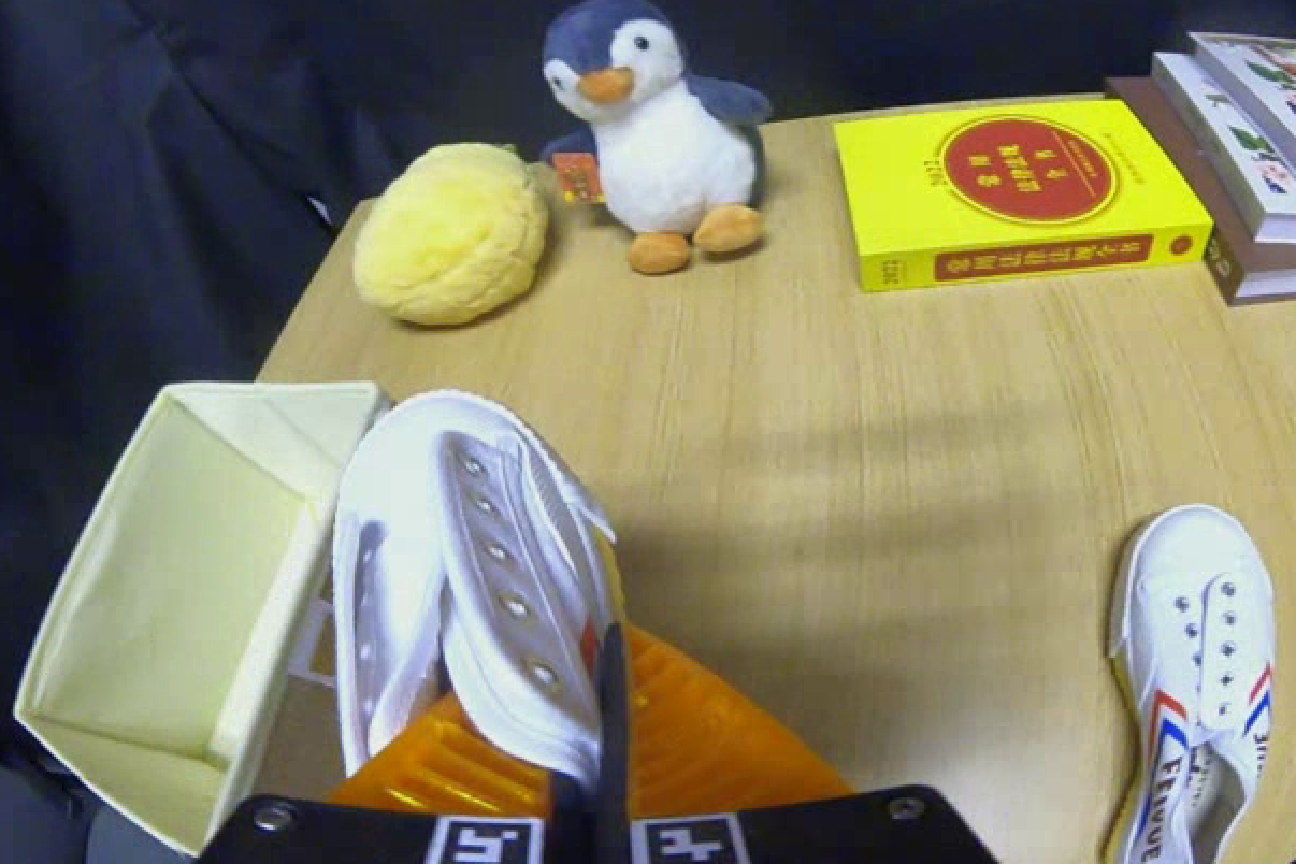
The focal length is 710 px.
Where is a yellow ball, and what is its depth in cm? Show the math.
Position in the image: (454, 235)
Edges: (364, 219), (544, 251)
Apparent size = √((544 − 364)² + (251 − 219)²) = 183 px
Real size ≈ 14.7 cm
Depth = focal length × real size / apparent size = 710 × 14.7 / 183 = 57.0 cm
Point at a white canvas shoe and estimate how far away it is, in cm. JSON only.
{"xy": [471, 574], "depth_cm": 12.2}
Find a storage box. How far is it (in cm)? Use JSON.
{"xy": [179, 594], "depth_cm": 37.5}
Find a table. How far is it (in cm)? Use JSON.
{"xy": [886, 443], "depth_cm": 37.7}
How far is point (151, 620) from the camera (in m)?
0.351
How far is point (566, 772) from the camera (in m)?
0.087
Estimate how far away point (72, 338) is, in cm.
84.0
